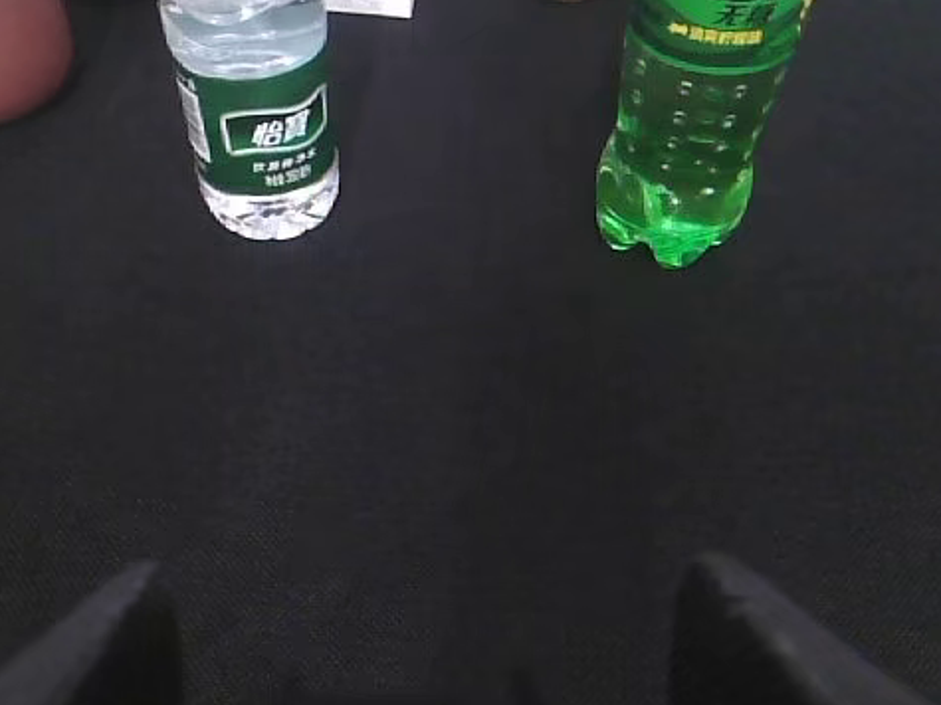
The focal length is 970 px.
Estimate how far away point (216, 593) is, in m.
0.276
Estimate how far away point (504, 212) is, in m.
0.374
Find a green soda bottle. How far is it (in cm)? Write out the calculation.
Location: (698, 115)
Opposite edges: (619, 107), (761, 134)
Span in pixels = √((761 − 619)² + (134 − 107)²) = 145 px
Actual span ≈ 4.7 cm
Depth = focal length × actual span ÷ span in pixels = 970 × 4.7 ÷ 145 = 31.4 cm
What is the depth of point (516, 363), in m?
0.327
